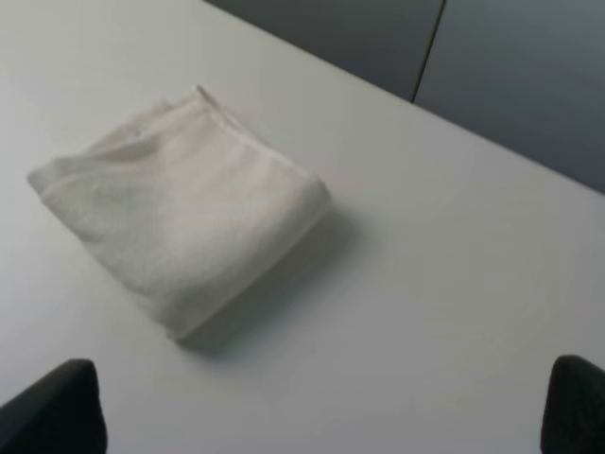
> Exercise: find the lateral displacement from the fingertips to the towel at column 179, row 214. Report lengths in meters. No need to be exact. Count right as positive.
-0.10
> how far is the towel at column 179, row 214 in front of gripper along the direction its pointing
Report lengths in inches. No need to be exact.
12
